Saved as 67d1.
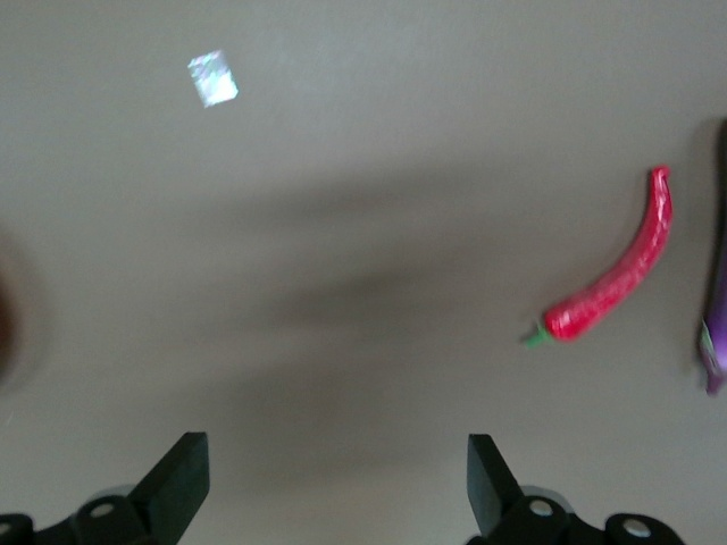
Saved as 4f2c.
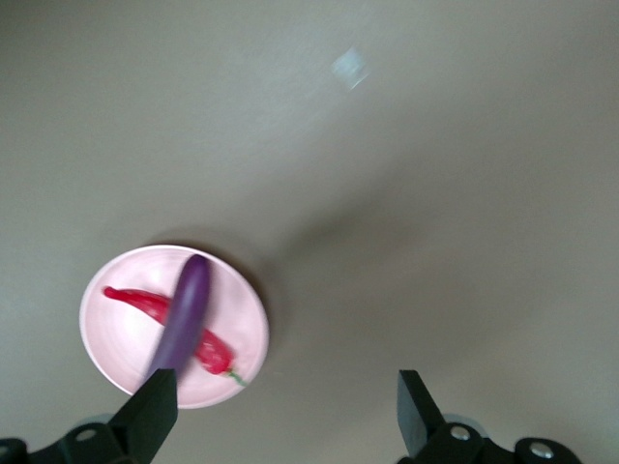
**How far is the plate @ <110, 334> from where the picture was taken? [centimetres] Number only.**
42.5

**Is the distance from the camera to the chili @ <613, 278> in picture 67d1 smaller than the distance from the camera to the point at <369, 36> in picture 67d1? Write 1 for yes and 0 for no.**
0

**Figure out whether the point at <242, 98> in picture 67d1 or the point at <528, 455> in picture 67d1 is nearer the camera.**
point at <242, 98> in picture 67d1

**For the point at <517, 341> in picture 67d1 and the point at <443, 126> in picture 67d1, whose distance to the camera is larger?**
point at <517, 341> in picture 67d1

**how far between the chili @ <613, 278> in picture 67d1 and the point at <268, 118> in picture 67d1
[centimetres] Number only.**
30.3

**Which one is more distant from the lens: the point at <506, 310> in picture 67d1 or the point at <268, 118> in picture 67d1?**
point at <506, 310> in picture 67d1

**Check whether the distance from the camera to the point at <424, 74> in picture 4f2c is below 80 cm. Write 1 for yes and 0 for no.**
1

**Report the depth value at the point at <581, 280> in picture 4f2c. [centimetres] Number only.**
42.2

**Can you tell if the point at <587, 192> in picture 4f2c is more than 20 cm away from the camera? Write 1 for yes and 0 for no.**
1

